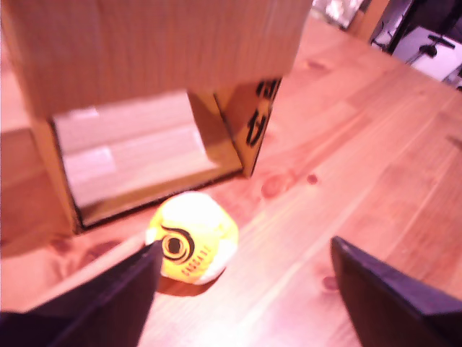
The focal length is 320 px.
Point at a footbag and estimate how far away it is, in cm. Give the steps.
Position in the image: (192, 237)
Edges: (158, 208), (222, 272)
Span in pixels = sqrt((222 - 158)^2 + (272 - 208)^2) = 91 px
Physical span ≈ 5.5 cm
Distance from the camera = focal length * physical span / span in pixels = 320 * 5.5 / 91 = 19.3 cm
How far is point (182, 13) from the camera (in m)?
0.155
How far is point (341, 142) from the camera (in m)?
0.355
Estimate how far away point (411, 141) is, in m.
0.379
